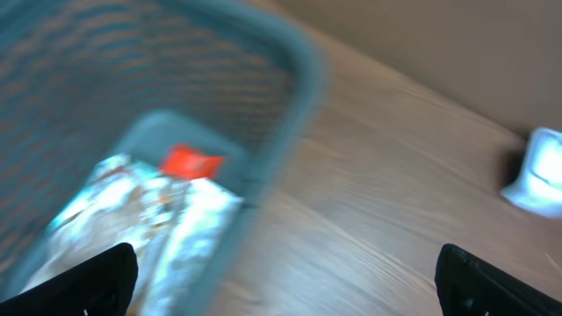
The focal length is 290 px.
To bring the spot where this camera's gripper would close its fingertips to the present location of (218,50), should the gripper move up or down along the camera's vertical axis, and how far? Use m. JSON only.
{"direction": "up", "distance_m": 0.152}

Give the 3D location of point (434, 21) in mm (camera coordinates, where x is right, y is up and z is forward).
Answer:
(284, 257, 528)

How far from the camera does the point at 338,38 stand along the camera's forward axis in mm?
653

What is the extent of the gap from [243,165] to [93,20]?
275mm

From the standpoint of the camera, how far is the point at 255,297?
1.416ft

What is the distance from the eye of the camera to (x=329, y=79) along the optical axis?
605 mm

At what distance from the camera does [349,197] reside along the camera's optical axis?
0.510 meters

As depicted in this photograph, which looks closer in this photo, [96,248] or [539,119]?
[96,248]

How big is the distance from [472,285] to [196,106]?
0.426 metres

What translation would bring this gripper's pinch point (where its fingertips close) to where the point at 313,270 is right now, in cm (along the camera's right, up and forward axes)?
(5.0, -14.5, 36.0)

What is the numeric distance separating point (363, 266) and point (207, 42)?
0.403 meters

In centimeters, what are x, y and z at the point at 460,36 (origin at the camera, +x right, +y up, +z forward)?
(33.0, 22.8, 52.3)

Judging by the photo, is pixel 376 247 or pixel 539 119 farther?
pixel 539 119

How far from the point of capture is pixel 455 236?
504 millimetres

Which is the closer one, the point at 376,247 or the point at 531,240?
the point at 376,247

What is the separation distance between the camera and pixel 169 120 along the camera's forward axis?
0.494 metres

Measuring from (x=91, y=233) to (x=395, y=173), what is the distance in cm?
50.6

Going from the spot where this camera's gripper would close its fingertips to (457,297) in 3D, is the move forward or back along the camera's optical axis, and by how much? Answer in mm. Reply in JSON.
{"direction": "back", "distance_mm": 18}

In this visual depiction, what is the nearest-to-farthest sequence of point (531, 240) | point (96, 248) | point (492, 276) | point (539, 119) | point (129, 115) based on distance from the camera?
point (492, 276) → point (96, 248) → point (129, 115) → point (531, 240) → point (539, 119)

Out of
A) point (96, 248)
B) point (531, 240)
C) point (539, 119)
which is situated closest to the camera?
point (96, 248)

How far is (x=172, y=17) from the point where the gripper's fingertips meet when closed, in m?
0.298

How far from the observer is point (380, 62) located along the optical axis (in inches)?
25.18

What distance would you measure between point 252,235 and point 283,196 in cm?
8.4

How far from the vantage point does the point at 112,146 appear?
466 mm

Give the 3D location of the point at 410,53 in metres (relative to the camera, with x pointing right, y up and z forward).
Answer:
(0.274, 0.225, 0.605)

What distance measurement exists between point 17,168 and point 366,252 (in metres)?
0.511

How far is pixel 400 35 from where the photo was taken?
1.915 ft
